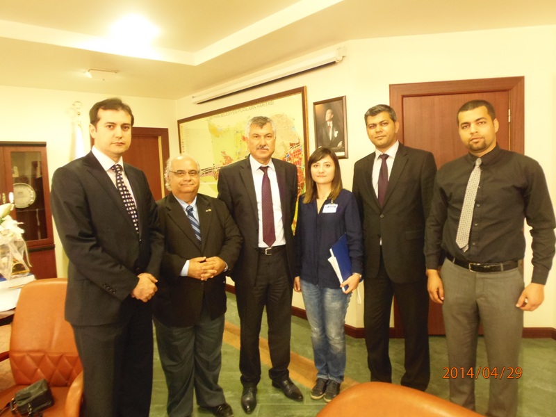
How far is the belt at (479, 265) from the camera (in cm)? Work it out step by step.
Edge pixels: (445, 258), (520, 265)
Actual size across the view ≈ 39.8 cm
Size in pixels = √((520 − 445)² + (265 − 258)²) = 75 px
Focal length ≈ 390 px
Depth = focal length × actual size / size in pixels = 390 × 39.8 / 75 = 207.0 cm
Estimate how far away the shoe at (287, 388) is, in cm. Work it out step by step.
Edge pixels: (274, 379), (302, 401)
Actual size across the view ≈ 23.6 cm
Size in pixels = √((302 − 274)² + (401 − 379)²) = 36 px
Depth = focal length × actual size / size in pixels = 390 × 23.6 / 36 = 255.7 cm
